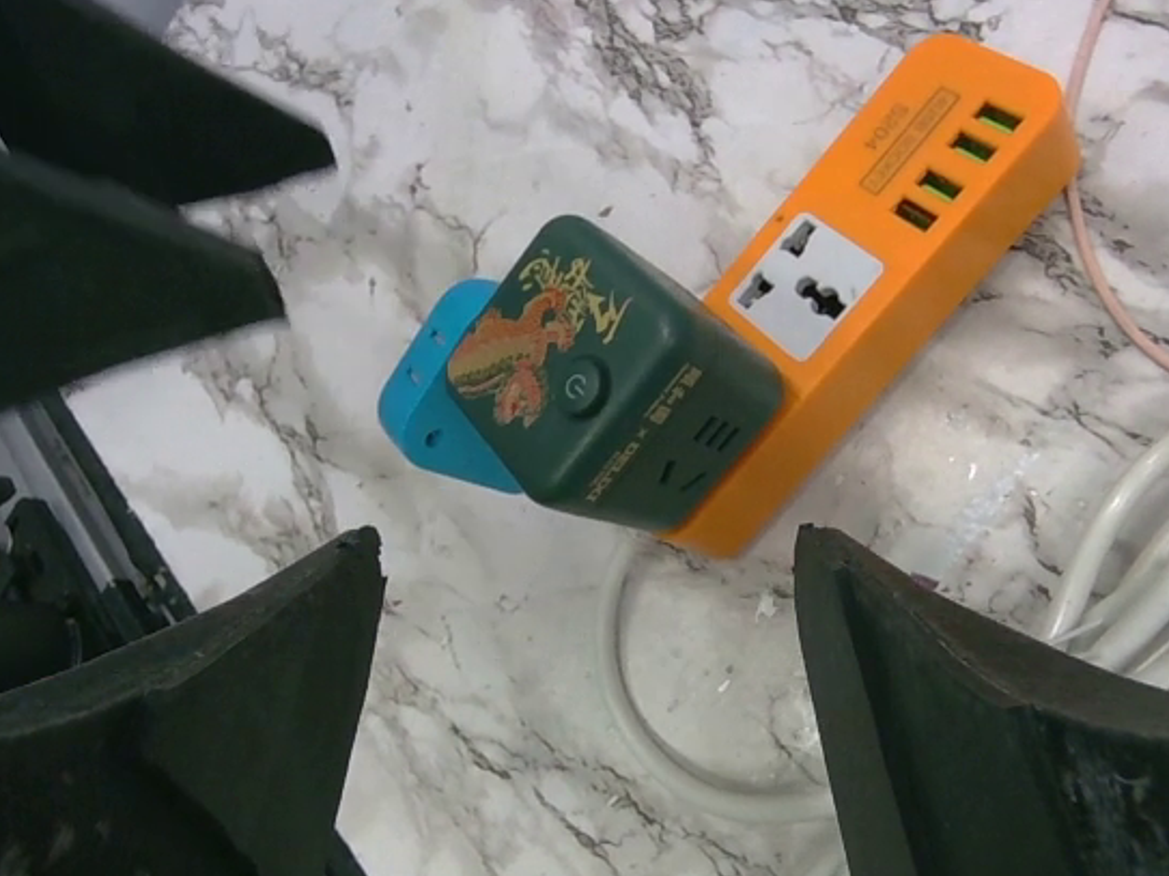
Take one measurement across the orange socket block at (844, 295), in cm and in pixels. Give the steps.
Physical size ~ 5.7 cm
Opposite edges: (765, 226), (913, 356)
Size in the image = sqrt((913 - 765)**2 + (356 - 226)**2) = 197 px
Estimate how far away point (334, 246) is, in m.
0.381
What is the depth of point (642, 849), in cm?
26.1
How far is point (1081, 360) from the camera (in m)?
0.228
